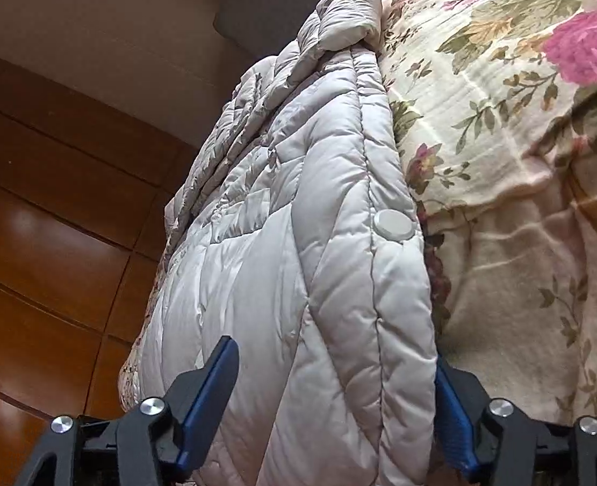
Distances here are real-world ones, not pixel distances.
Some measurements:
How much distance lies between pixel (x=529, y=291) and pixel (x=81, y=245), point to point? It comes to 1485mm.
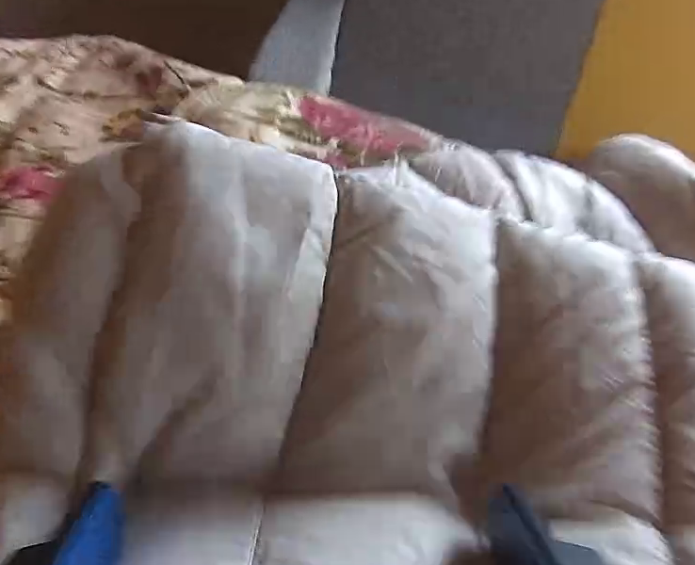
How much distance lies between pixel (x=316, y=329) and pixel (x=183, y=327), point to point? It comes to 26mm.
